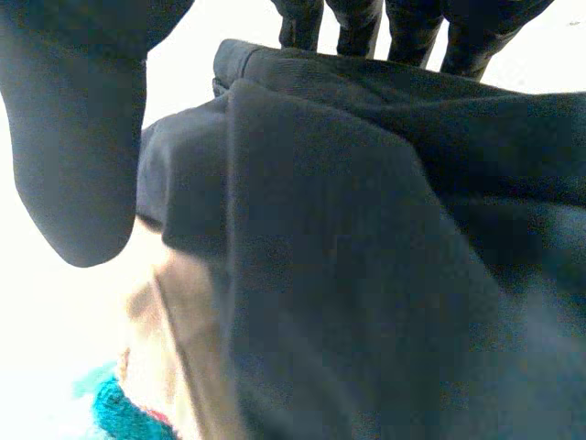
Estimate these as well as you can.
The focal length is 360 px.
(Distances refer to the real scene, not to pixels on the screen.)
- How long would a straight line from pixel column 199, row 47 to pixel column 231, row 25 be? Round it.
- 8 centimetres
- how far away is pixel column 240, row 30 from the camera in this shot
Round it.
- 65 centimetres
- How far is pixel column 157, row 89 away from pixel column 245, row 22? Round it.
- 25 centimetres
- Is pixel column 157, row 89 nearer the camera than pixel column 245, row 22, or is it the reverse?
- Pixel column 245, row 22
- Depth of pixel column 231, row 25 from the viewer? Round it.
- 66 centimetres
